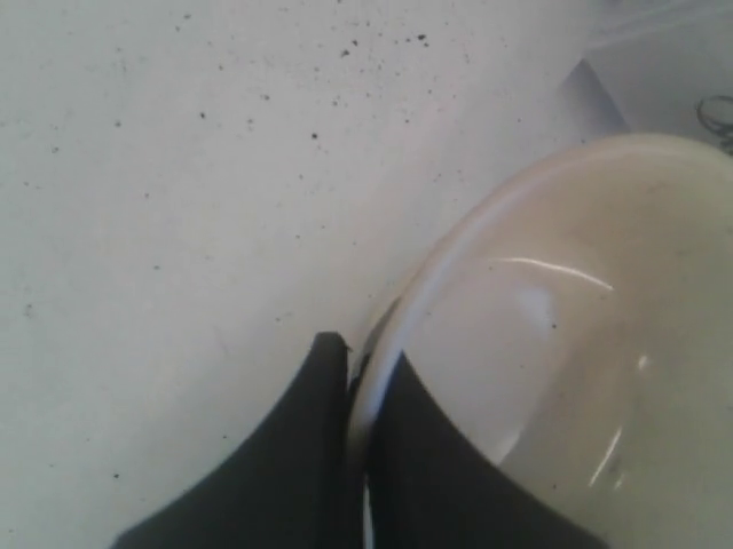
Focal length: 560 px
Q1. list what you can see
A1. A cream bowl, dark gripper fingers, a speckled white surface and part of a pale object in the top right corner.

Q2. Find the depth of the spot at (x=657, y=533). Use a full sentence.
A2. The z-distance from the camera to the spot at (x=657, y=533) is 149 mm.

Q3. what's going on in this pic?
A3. Dark gripper fingers are at the rim of a glossy cream bowl on a white surface scattered with dark specks.

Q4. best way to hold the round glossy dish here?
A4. Pinch it by the rim

